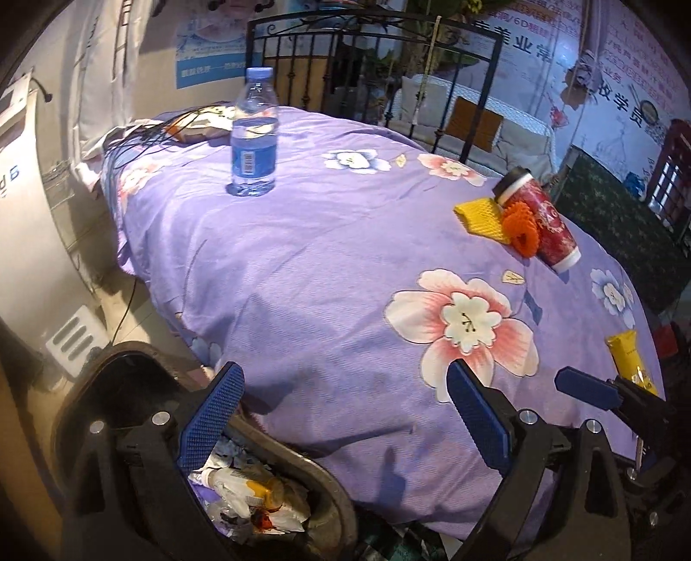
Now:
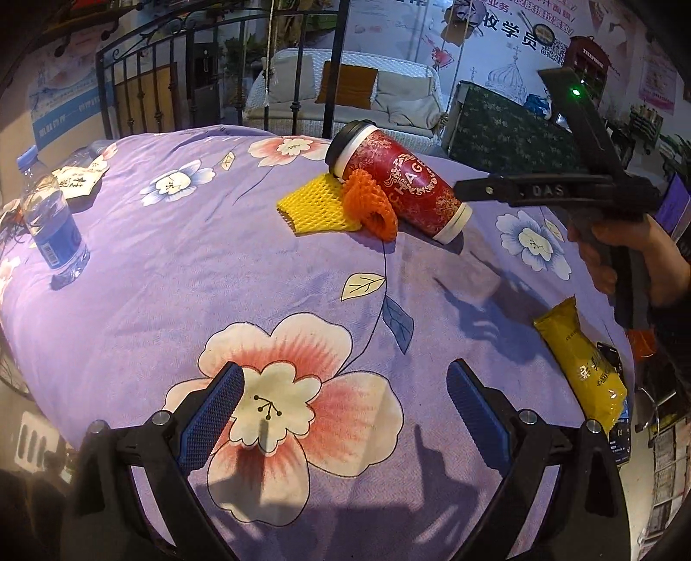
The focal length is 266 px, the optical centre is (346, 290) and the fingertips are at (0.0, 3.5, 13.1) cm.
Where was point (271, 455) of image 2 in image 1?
[467, 355]
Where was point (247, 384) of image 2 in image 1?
[460, 304]
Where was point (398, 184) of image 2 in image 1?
[541, 220]
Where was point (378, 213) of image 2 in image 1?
[526, 236]
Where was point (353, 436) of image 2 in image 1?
[518, 355]
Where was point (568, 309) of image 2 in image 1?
[630, 336]
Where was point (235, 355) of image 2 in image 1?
[447, 286]
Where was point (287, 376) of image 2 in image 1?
[484, 307]
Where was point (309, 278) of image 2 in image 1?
[482, 262]
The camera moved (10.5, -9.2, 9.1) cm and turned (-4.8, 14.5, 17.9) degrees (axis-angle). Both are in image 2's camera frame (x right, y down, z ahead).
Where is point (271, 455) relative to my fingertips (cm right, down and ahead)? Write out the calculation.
Match in image 1: (467, 355)
Lens distortion: too large to triangulate
Estimated depth ≈ 13.8 cm
Right of the camera ≈ -4.7 cm
Down from the camera ≈ 10.3 cm
From the fingertips = (right, down, depth) - fingertips = (-4.7, 10.3, 13.8) - (0.0, 3.5, 13.1) = (-4.7, 6.8, 0.7) cm
If I closed now, would that point be between the fingertips? no
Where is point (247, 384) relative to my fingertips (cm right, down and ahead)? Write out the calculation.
Match in image 1: (460, 304)
Lens distortion: too large to triangulate
Estimated depth ≈ 15.7 cm
Right of the camera ≈ -6.5 cm
Down from the camera ≈ 6.2 cm
From the fingertips = (right, down, depth) - fingertips = (-6.5, 6.2, 15.7) - (0.0, 3.5, 13.1) = (-6.5, 2.7, 2.6) cm
If I closed now, would that point be between the fingertips? no
